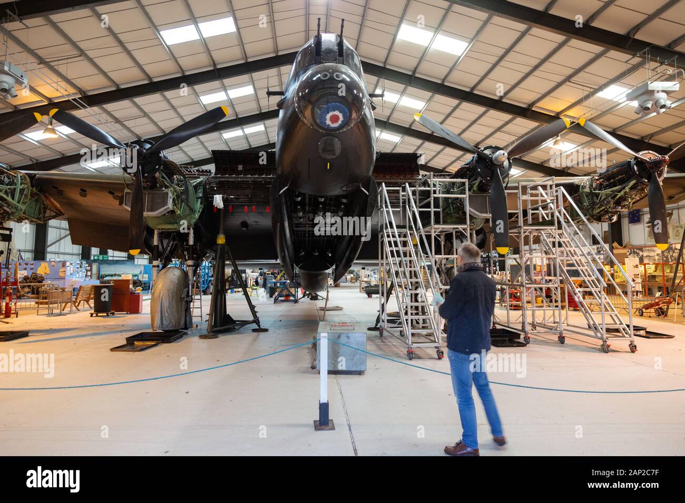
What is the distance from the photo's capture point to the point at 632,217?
31016mm

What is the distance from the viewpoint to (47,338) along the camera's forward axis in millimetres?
9562

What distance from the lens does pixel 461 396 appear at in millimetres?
3096

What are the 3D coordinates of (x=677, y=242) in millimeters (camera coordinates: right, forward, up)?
(19696, 20281, 542)

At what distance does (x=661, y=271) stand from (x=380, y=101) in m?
19.9

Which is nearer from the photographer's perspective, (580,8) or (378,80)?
(580,8)

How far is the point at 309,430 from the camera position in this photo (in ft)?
11.9

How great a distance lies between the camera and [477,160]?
333 inches

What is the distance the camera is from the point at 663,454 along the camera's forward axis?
3104mm

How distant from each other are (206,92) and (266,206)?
1374cm

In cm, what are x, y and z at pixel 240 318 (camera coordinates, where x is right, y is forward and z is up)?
(-419, 1419, -274)

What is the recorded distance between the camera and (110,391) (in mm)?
5000

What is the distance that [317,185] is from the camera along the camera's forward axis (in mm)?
5949

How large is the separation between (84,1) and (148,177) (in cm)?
792

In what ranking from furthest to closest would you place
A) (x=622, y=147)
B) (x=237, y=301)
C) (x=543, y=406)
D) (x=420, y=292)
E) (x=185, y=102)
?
(x=237, y=301) → (x=185, y=102) → (x=622, y=147) → (x=420, y=292) → (x=543, y=406)

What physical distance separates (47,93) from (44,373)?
1574 cm

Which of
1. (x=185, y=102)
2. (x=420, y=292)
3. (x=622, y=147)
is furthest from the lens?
(x=185, y=102)

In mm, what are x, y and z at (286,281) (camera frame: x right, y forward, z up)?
(-3808, 23656, -2075)

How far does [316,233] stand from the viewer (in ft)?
26.4

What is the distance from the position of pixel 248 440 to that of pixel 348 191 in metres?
4.21

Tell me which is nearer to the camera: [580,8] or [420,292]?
[420,292]

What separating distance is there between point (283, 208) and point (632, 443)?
5875mm
